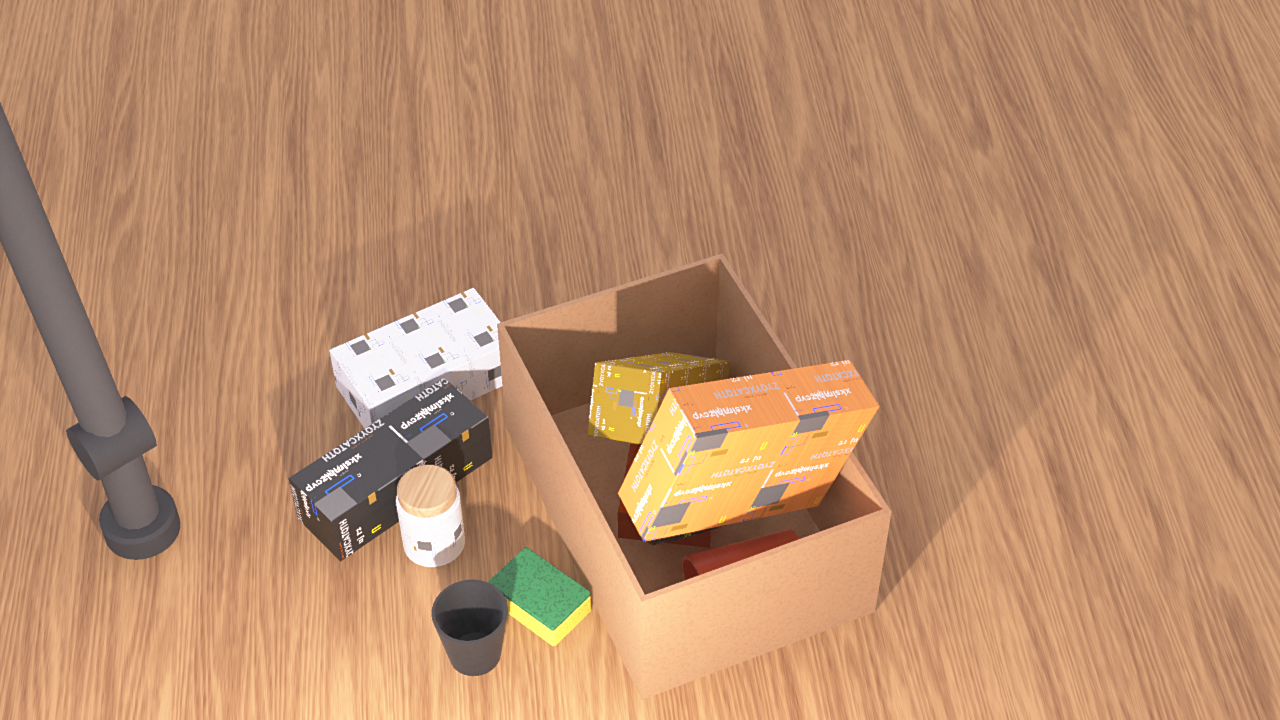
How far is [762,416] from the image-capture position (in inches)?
66.69

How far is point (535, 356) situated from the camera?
1977 mm

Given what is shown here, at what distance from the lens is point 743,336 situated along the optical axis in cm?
199.3

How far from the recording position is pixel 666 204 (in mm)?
2290

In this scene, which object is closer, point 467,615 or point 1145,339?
point 467,615

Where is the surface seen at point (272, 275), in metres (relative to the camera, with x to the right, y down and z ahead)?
(-0.440, -0.101, 2.209)

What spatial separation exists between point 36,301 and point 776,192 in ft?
3.143

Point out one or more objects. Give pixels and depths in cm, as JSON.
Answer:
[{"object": "jar", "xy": [430, 516], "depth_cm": 185.8}]

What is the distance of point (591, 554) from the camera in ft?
6.011

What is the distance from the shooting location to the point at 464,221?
7.449ft

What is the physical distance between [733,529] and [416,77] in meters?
0.847

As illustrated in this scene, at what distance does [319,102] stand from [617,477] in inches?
29.23

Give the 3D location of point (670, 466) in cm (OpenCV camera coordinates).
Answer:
(2.8, 9.8, 169.5)

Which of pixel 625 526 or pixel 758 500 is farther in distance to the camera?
pixel 625 526

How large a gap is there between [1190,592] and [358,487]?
0.866m

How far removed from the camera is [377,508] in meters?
1.921

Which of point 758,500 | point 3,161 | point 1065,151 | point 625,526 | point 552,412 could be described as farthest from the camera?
point 1065,151

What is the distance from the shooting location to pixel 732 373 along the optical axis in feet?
6.781
